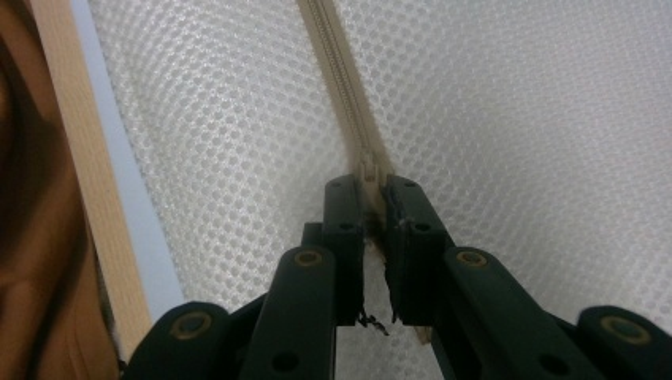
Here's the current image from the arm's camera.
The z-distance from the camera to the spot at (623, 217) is 12.5 centimetres.
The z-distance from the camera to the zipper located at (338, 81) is 11.1 centimetres.
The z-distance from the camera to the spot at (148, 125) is 12.7 centimetres.
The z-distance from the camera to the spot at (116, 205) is 11.9 centimetres.
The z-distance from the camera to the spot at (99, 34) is 13.1 centimetres.
